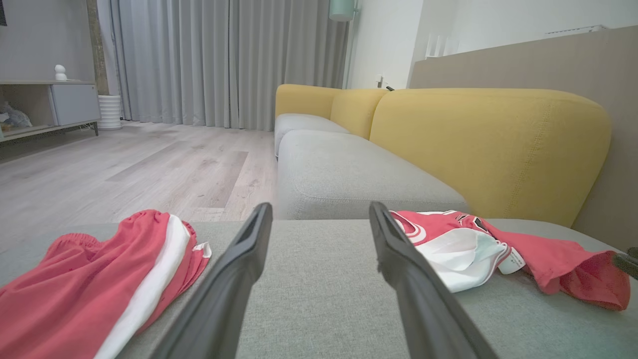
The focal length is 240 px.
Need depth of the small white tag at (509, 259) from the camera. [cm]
30.0cm, roughly.
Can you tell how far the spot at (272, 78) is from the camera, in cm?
Around 332.5cm.
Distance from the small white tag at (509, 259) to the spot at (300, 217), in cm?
It's about 43.7cm.
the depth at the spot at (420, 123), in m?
The depth is 1.089m.
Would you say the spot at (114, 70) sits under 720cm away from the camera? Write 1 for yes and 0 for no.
1
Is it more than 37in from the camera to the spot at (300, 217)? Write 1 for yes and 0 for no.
0
